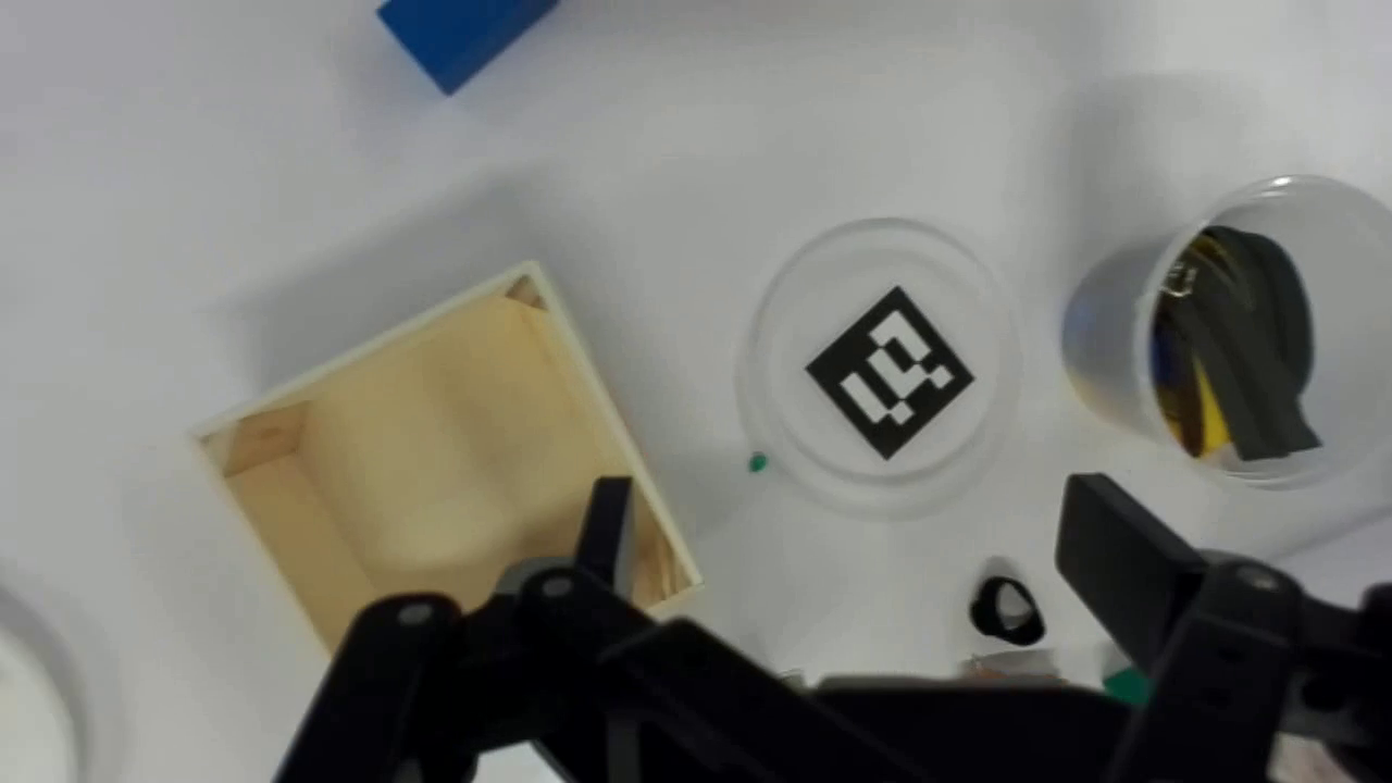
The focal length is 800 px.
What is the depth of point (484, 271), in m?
0.332
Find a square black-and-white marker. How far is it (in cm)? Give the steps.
Location: (892, 373)
Edges: (850, 326), (932, 418)
Size in pixels = sqrt((932 - 850)^2 + (418 - 326)^2) = 123 px
Real size ≈ 5.7 cm
Depth = focal length * real size / size in pixels = 800 * 5.7 / 123 = 37.1 cm
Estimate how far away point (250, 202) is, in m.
0.319
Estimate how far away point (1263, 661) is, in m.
0.090
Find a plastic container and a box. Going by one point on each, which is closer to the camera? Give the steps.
Plastic container: pixel (1327, 221), depth ≈ 27.7 cm
Box: pixel (408, 469), depth ≈ 33.4 cm
Comparison: 27.7 < 33.4
Closer: plastic container
